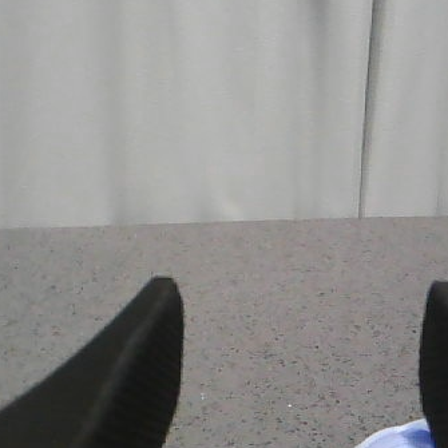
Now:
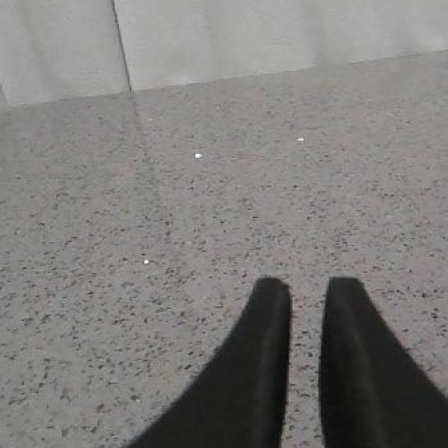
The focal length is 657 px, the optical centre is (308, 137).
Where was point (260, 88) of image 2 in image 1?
[49, 248]
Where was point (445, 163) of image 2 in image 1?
[218, 382]
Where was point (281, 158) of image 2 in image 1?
[57, 357]
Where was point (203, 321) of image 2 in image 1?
out of view
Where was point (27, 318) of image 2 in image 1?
out of view
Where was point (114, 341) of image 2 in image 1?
out of view
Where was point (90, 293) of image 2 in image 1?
out of view
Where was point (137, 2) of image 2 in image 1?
out of view
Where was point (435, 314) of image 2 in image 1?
out of view
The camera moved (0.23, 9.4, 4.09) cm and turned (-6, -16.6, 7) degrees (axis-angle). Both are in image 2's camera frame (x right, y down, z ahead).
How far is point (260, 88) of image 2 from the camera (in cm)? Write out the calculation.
In image 1: (49, 248)
Lens distortion: small
Without the rotation = (49, 248) rotated by (6, 16.6, -7) degrees = (263, 190)
Disparity in y = 190 − 88 = 102 px
Pixels from centre = 190 − 137 = 53 px
Depth = (focal length × move down − pixels from centre × move ahead) / disparity = (657 × 9.4 − 53 × 4.09) / 102 = (6175.8 − 216.77) / 102 = 5959.03 / 102 = 58.4 cm
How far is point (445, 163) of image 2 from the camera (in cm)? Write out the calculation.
In image 1: (218, 382)
Lens distortion: small
Without the rotation = (218, 382) rotated by (6, 16.6, -7) degrees = (435, 305)
Disparity in y = 305 − 163 = 142 px
Pixels from centre = 305 − 137 = 168 px
Depth = (focal length × move down − pixels from centre × move ahead) / disparity = (657 × 9.4 − 168 × 4.09) / 142 = (6175.8 − 687.12) / 142 = 5488.68 / 142 = 38.7 cm
